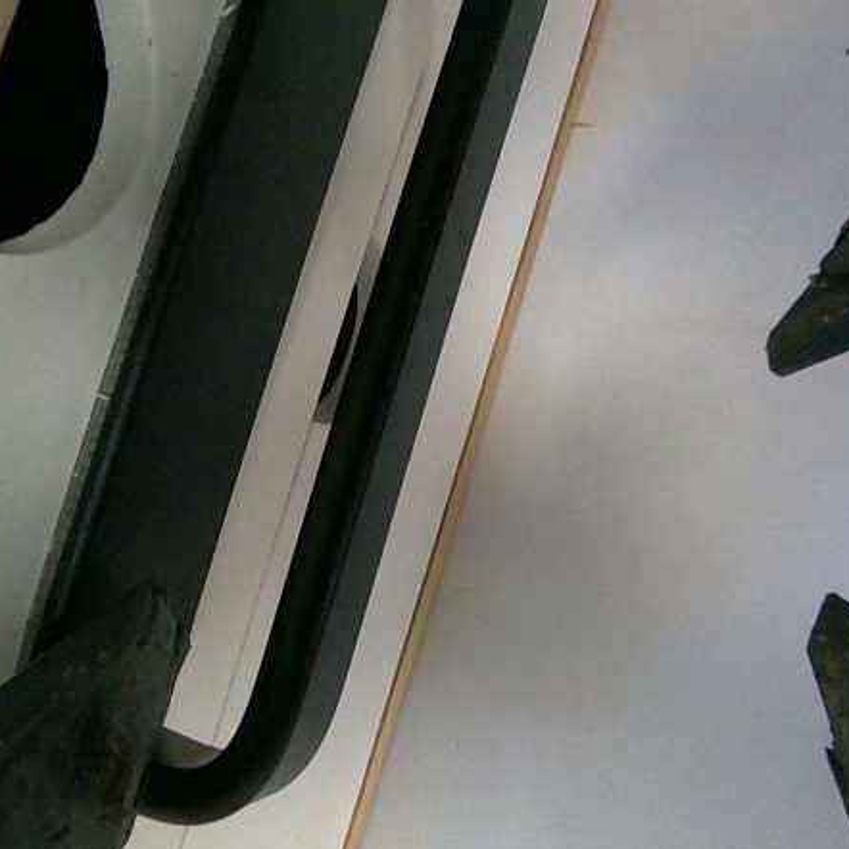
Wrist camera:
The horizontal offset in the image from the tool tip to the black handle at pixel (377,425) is 15 mm to the left.
